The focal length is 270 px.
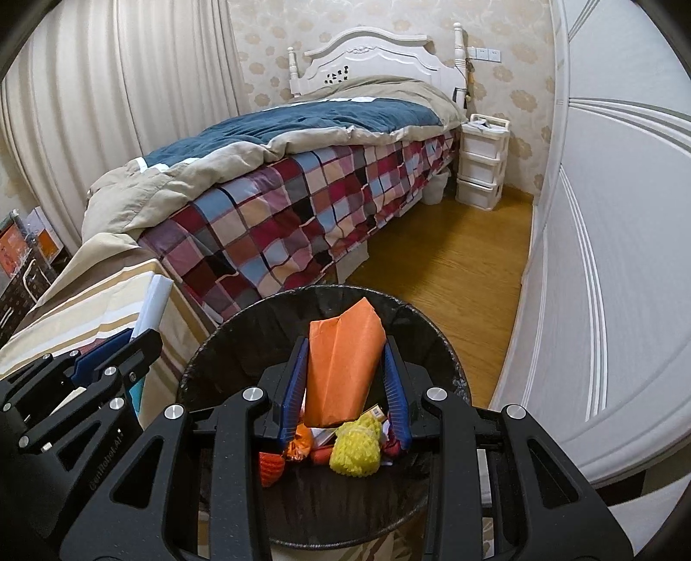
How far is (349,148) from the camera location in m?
0.714

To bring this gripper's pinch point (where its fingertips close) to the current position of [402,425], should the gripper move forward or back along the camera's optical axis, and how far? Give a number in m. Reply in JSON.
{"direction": "back", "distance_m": 0.059}

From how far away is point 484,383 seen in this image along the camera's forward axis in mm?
727

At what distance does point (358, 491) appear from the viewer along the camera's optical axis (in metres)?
0.198

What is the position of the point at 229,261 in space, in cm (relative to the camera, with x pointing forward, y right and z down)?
(51.1, -24.0, -3.6)

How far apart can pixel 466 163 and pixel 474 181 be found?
0.412ft

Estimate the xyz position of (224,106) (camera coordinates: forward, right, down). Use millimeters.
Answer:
(1772, -1054, -1484)

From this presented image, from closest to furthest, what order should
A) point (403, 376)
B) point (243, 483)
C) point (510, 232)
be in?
point (243, 483)
point (403, 376)
point (510, 232)

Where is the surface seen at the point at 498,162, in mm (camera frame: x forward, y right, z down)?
(1272, 893, -685)

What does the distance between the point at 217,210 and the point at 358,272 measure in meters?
0.786

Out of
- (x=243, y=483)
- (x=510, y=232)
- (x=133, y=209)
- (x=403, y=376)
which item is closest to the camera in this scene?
(x=243, y=483)

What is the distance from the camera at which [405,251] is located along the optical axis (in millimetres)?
1257

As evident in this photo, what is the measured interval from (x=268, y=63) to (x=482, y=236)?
2399 mm

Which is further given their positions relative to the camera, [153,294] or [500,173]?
[500,173]

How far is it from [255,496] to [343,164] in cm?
76.9

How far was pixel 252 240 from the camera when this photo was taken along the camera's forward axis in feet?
1.782

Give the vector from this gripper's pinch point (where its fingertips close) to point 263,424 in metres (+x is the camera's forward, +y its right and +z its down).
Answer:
(-0.063, -0.025, 0.006)

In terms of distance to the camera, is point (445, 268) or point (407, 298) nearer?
point (407, 298)

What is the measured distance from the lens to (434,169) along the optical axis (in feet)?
4.088

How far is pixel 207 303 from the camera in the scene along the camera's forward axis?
1.593 feet

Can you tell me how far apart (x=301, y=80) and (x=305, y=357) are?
2635mm

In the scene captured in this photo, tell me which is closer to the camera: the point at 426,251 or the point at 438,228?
the point at 426,251

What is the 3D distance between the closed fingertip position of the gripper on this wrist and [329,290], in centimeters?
17.7

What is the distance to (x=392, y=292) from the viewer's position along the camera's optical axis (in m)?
1.073

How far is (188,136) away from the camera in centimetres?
163.8

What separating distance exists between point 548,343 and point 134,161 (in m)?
1.495

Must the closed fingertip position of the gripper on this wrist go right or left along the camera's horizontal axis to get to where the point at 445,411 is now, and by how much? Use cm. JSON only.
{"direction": "right", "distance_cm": 2.8}
